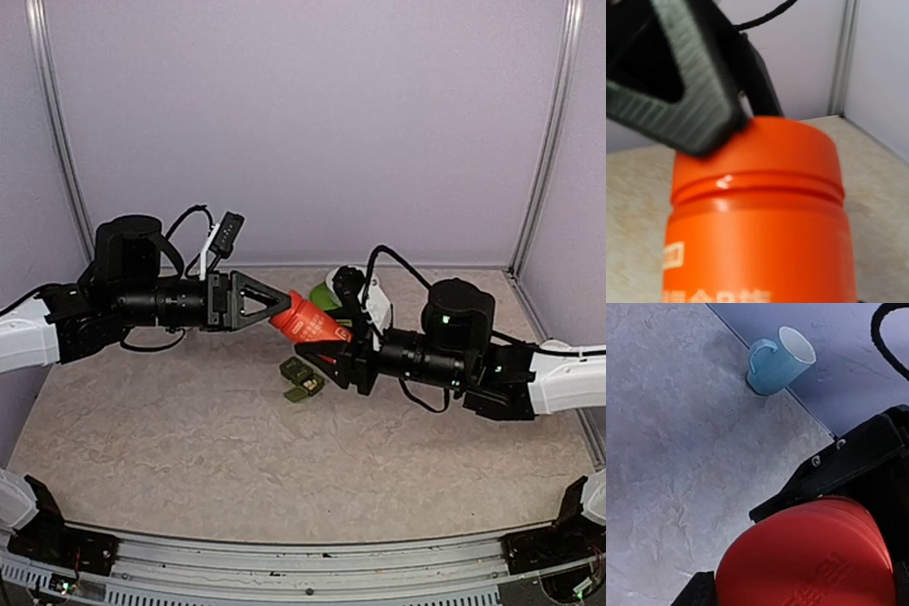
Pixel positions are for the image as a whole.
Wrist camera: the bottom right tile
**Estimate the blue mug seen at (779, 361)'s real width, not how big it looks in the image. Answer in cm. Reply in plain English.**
Around 12.8 cm across.

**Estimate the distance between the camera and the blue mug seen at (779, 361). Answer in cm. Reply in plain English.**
Maybe 58.9 cm.

